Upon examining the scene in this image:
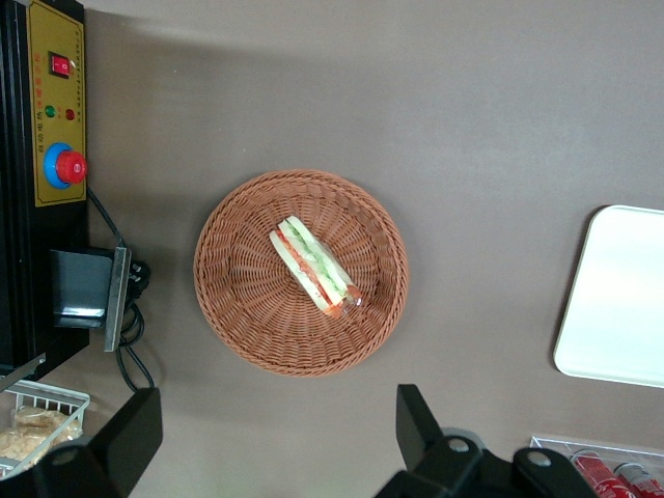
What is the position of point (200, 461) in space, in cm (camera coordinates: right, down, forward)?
(-22.9, 35.3, 68.3)

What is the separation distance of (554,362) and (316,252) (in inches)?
16.44

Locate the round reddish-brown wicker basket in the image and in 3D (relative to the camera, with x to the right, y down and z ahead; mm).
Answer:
(224, 301), at (-160, 68, 584)

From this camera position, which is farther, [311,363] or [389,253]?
[311,363]

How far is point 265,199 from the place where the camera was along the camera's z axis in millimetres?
554

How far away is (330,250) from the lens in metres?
0.573

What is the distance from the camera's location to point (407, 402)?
0.438ft

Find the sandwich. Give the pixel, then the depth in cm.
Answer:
[313, 265], 49.7 cm

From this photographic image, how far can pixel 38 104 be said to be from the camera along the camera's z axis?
460 millimetres

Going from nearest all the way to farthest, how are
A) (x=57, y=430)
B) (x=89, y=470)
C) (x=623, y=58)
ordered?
(x=89, y=470)
(x=623, y=58)
(x=57, y=430)

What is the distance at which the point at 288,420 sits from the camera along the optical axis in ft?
2.160

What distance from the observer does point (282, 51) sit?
1.752 ft

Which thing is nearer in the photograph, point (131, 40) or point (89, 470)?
point (89, 470)

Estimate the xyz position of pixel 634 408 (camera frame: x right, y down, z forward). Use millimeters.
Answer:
(472, 243, 631)

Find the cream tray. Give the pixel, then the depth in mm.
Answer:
(617, 301), 590 mm

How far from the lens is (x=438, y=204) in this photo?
1.876ft

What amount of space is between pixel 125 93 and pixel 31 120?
13.4cm

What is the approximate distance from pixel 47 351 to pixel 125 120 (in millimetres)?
330

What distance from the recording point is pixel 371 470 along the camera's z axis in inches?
26.54

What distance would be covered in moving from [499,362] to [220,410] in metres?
0.454
